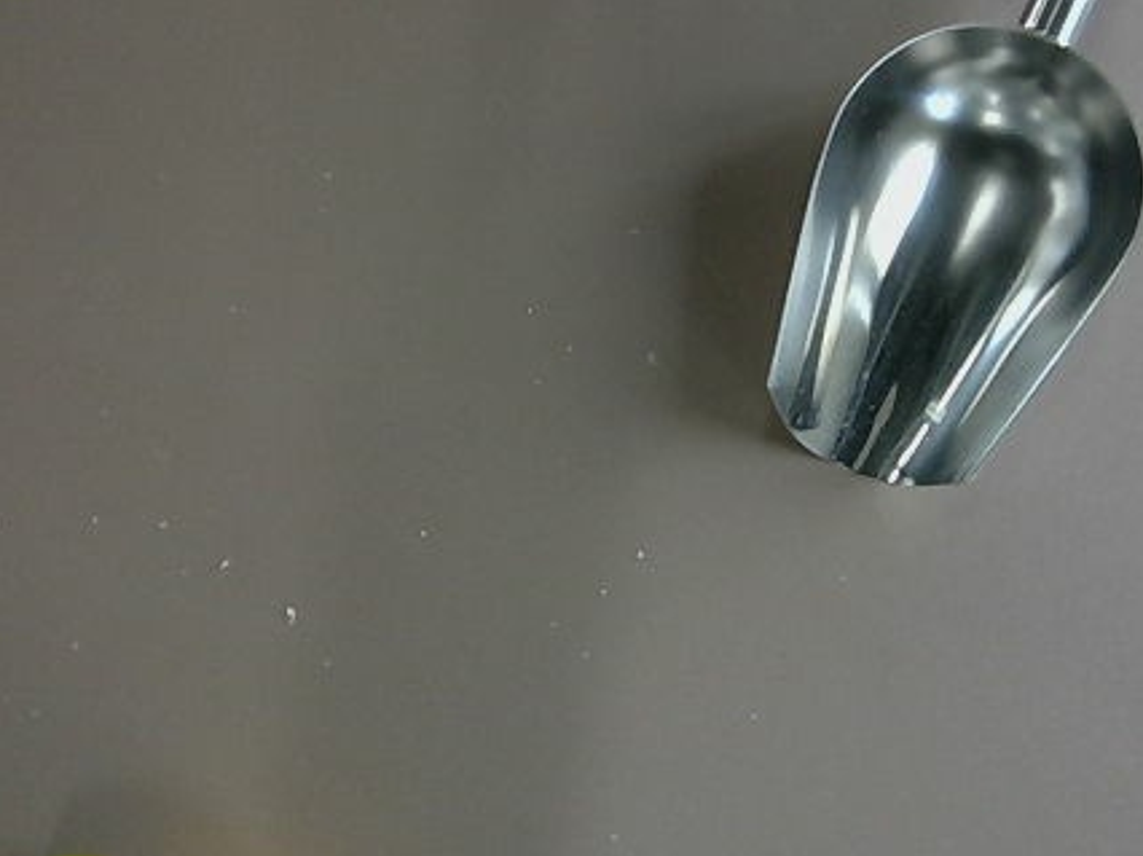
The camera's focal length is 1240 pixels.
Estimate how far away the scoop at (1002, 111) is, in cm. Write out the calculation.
Physical size ≈ 8.6 cm
Opposite edges: (885, 56), (1140, 176)
Size in pixels = √((1140 − 885)² + (176 − 56)²) = 282 px
Distance = focal length × physical size ÷ size in pixels = 1240 × 8.6 ÷ 282 = 37.8 cm
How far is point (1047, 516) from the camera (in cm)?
40.4
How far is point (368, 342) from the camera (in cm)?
41.4
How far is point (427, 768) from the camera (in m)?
0.393
